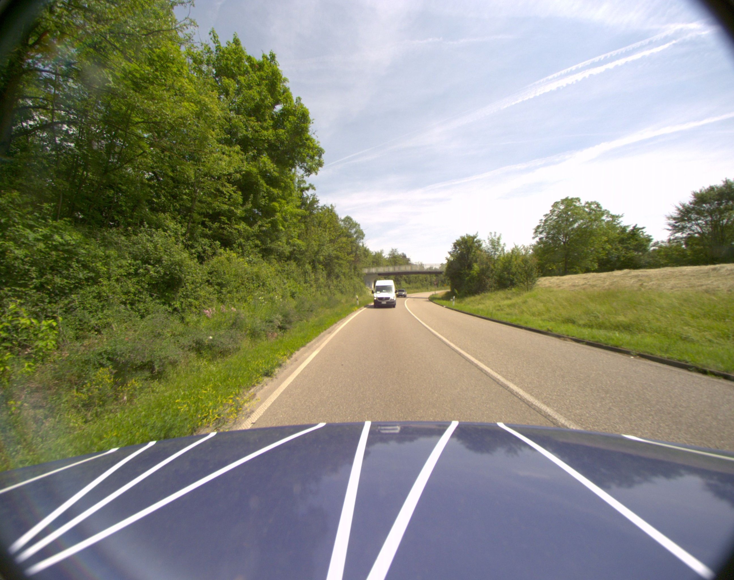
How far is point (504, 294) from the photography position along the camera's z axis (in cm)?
2329

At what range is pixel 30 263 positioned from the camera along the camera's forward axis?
4.20 m

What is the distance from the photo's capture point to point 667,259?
101 ft

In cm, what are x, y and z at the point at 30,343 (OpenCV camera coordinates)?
(-486, 73, 370)

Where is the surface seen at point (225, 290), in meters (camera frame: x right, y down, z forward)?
(-5.24, -0.07, 9.45)

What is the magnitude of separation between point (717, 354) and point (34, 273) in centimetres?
1304

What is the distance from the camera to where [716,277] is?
1113cm

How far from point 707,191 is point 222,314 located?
155ft

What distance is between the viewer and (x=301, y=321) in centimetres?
1226

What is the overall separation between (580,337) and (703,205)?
38.3m

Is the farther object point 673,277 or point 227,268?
point 673,277

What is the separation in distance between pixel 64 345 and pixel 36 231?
205 cm

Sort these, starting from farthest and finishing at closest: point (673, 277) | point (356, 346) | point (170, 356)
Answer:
point (673, 277), point (356, 346), point (170, 356)

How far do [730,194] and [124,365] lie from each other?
4766cm

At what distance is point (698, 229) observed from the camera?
28.5 m

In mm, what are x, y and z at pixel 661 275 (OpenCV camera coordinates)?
(15847, -942, 13923)

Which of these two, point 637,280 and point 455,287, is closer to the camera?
point 637,280

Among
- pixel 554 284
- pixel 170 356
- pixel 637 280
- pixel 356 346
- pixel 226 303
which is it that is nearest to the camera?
pixel 170 356

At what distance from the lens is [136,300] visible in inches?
244

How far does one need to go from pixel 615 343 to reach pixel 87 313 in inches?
475

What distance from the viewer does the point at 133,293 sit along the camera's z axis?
19.2 ft

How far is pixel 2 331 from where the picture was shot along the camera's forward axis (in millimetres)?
3891

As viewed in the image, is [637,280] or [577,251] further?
[577,251]
